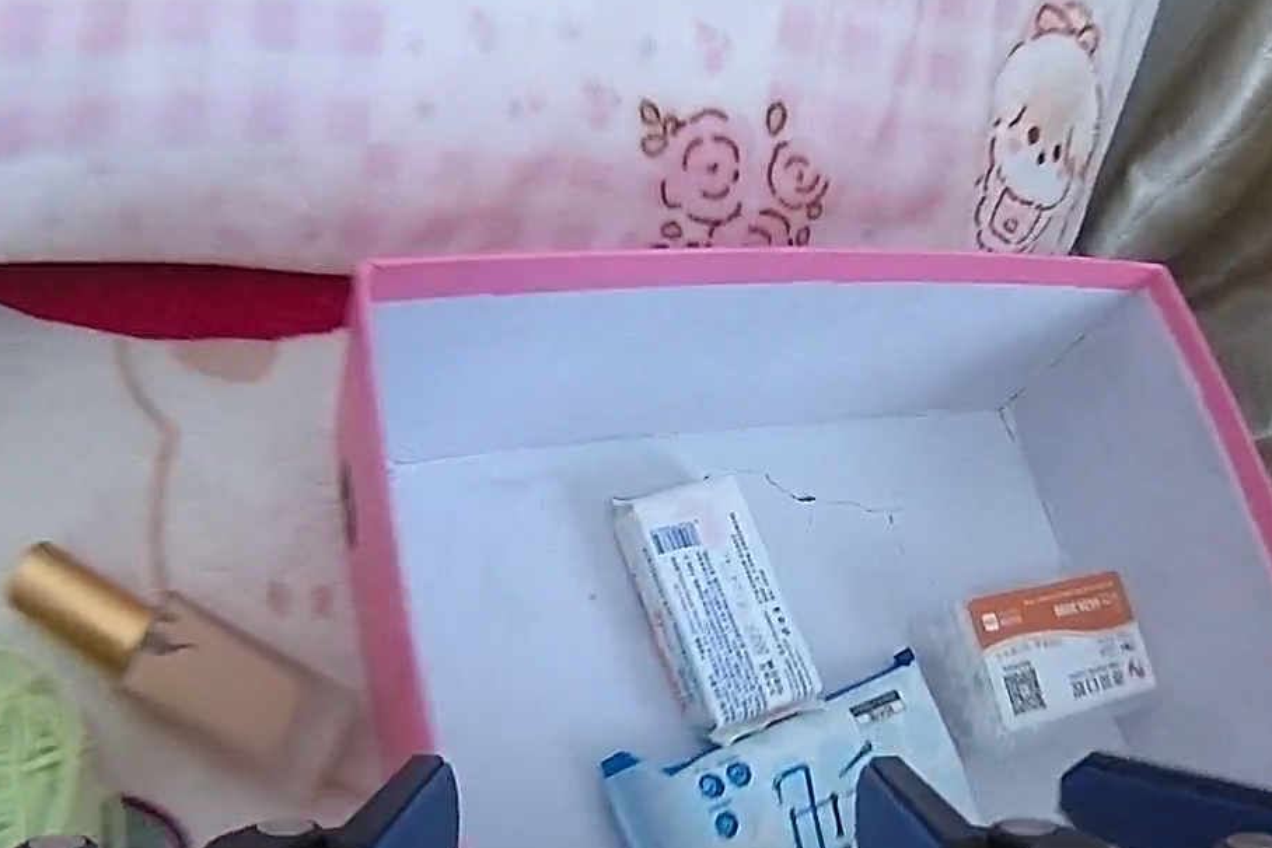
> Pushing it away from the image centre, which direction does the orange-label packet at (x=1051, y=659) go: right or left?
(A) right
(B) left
(A)
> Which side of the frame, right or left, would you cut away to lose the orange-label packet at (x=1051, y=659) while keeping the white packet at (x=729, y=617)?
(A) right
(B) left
(A)
